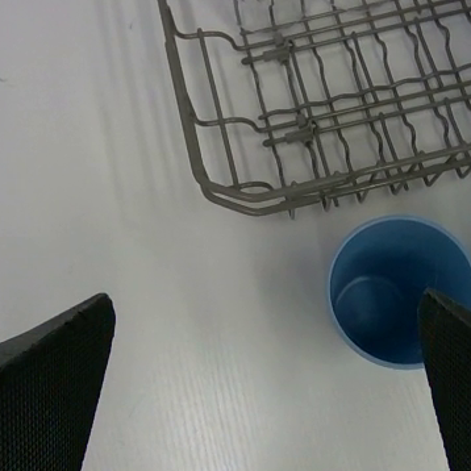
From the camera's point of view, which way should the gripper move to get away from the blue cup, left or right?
left
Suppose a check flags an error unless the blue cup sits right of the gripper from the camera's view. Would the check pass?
yes
